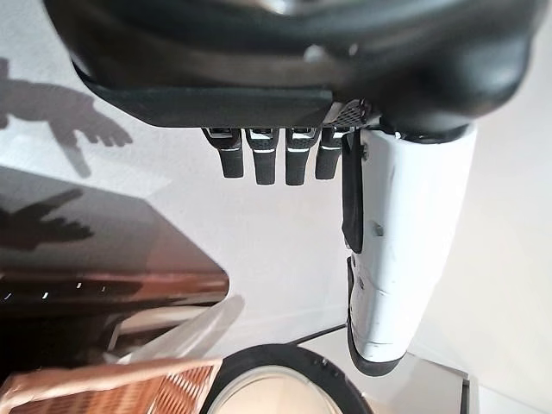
**Question:** depth check: the surface at x=153, y=196 beyond the surface at x=523, y=94?
**Answer:** No.

**Question:** What depth does the camera see the surface at x=206, y=323 at? Reply in plain English.
**Answer:** 85.8 centimetres, roughly.

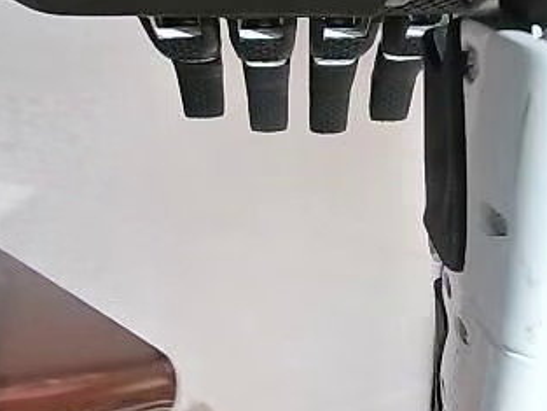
**Question:** depth check: the surface at x=374, y=195 beyond the surface at x=318, y=153?
**Answer:** Yes.

**Question:** What depth does the camera see the surface at x=329, y=233 at? Reply in plain English.
**Answer:** 118.0 centimetres, roughly.

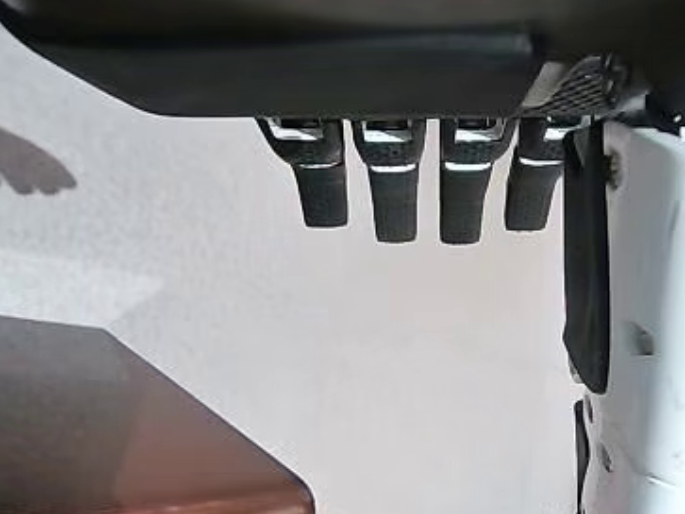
**Question:** depth check: the surface at x=384, y=431 beyond the surface at x=495, y=460?
**Answer:** No.

**Question:** What depth does the camera see the surface at x=31, y=499 at? Reply in plain English.
**Answer:** 32.0 centimetres, roughly.

